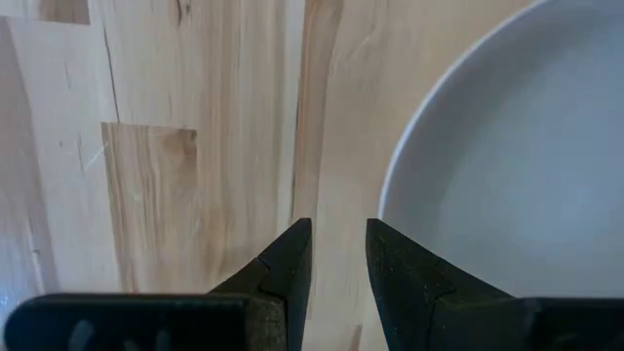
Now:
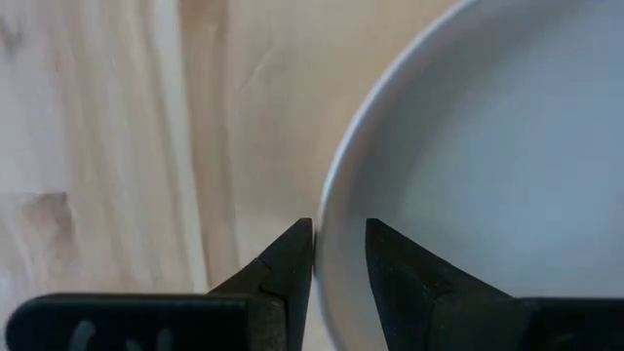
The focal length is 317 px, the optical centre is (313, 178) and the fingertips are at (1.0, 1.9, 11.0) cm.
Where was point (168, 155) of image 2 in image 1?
[278, 108]
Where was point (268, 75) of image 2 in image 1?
[367, 53]
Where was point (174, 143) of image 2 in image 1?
[284, 99]
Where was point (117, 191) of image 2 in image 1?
[234, 133]
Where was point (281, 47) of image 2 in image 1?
[380, 31]
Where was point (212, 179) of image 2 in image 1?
[308, 134]
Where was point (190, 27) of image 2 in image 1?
[314, 7]
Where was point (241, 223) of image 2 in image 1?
[324, 178]
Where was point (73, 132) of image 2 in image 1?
[210, 82]
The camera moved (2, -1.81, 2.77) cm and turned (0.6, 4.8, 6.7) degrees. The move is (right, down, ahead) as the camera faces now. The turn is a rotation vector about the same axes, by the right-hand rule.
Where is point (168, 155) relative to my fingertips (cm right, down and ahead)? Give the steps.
Same point in image 1: (278, 108)
Lens distortion: small
With the camera's turn undone = (278, 108) rotated by (-0.6, -4.8, -6.7) degrees = (243, 117)
Shift in x = 243 - 168 = 75 px
Pixels from centre = 243 - 313 = -70 px
Depth = (focal length · move right - pixels from centre · move ahead) / shift = (317 · 2 - (-70) · 2.77) / 75 = (634 - (-193.9)) / 75 = 827.9 / 75 = 11.0 cm
Right of the camera = (x - centre x) · depth / focal length = (168 - 313) · 11.0 / 317 = -5.0 cm
Down from the camera = (y - centre y) · depth / focal length = (155 - 178) · 11.0 / 317 = -0.8 cm
From the fingertips = (right, down, depth) - fingertips = (-5.0, -0.8, 11.0) - (1.0, 1.9, 11.0) = (-6.0, -2.7, 0.0) cm
Between the fingers? no
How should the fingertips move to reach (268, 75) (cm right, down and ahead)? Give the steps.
Same point in image 1: (367, 53)
Lens distortion: small
With the camera's turn undone = (367, 53) rotated by (-0.6, -4.8, -6.7) degrees = (325, 54)
Shift in x = 325 - 268 = 57 px
Pixels from centre = 325 - 313 = 12 px
Depth = (focal length · move right - pixels from centre · move ahead) / shift = (317 · 2 - 12 · 2.77) / 57 = (634 - 33.24) / 57 = 600.76 / 57 = 10.5 cm
Right of the camera = (x - centre x) · depth / focal length = (268 - 313) · 10.5 / 317 = -1.5 cm
Down from the camera = (y - centre y) · depth / focal length = (75 - 178) · 10.5 / 317 = -3.4 cm
From the fingertips = (right, down, depth) - fingertips = (-1.5, -3.4, 10.5) - (1.0, 1.9, 11.0) = (-2.5, -5.3, -0.5) cm
Between the fingers? no
